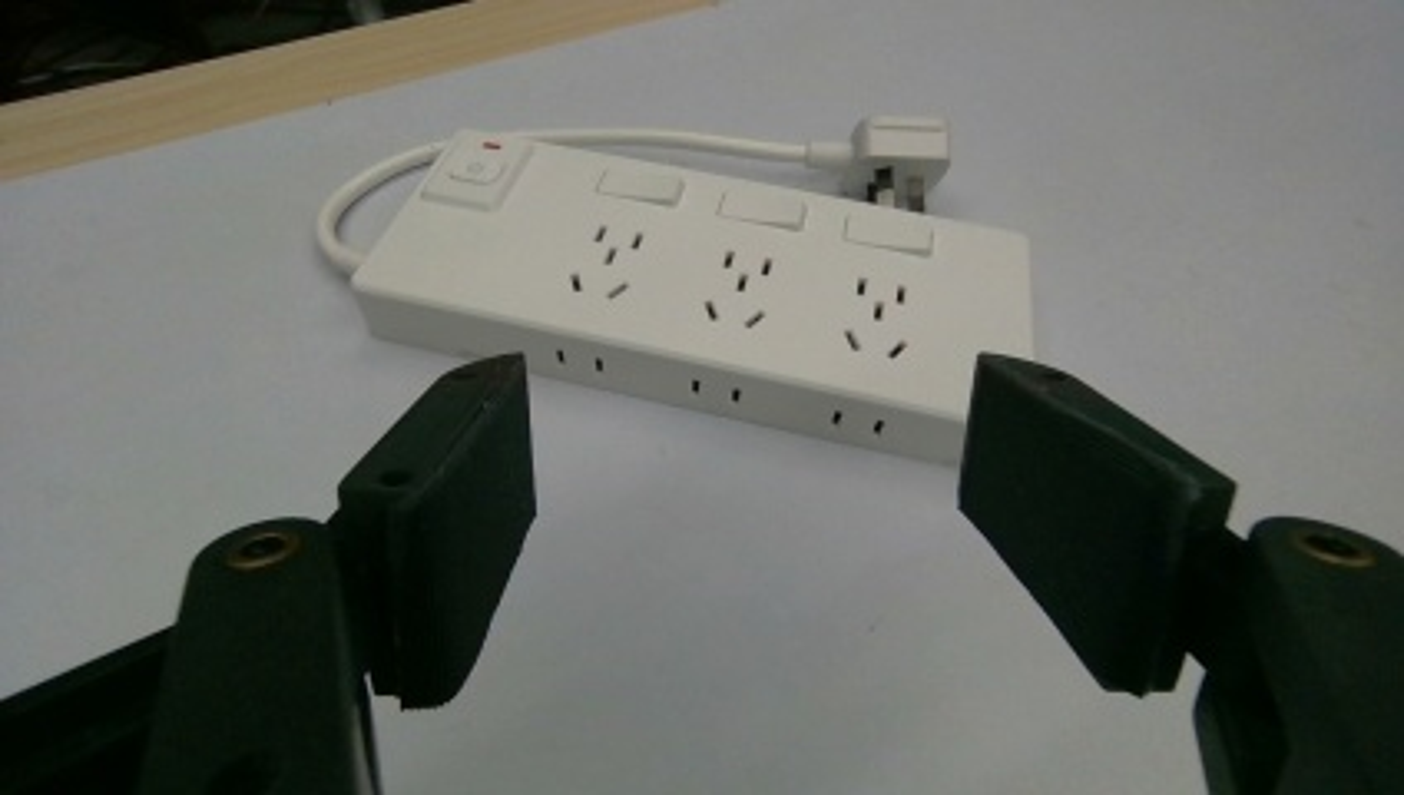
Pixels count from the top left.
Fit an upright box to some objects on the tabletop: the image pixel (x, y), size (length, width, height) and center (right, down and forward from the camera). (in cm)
white power strip: [839, 319]; [20.8, 8.5, 2.7]; [-0.1, -3.7, 24.4] cm

